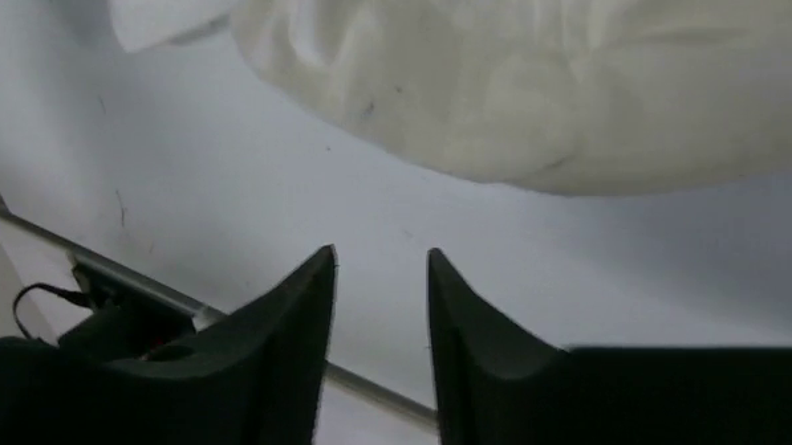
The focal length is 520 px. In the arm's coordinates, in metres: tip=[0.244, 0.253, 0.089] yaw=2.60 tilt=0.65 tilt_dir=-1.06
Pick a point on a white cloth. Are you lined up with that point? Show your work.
White cloth: pixel (598, 36)
Spot straight below the gripper: (492, 157)
Offset right in the picture ≈ 0.031 m
Offset up in the picture ≈ 0.051 m
Picture right, in the arm's axes = (cos(yaw), sin(yaw)) = (cos(2.60), sin(2.60)) = (-0.857, 0.516)
Picture up, in the arm's axes = (-sin(yaw), cos(yaw)) = (-0.516, -0.857)
Move = offset right · picture right + offset up · picture up = 0.031 · (-0.857, 0.516) + 0.051 · (-0.516, -0.857) = (-0.053, -0.028) m
Goal = tip + move = (0.244, 0.253) + (-0.053, -0.028) = (0.191, 0.225) m
Distance to move = √((-0.053)² + (-0.028)²) = 0.060 m
Lined up (within 0.02 m)? 0.060 ≥ 0.02, so no
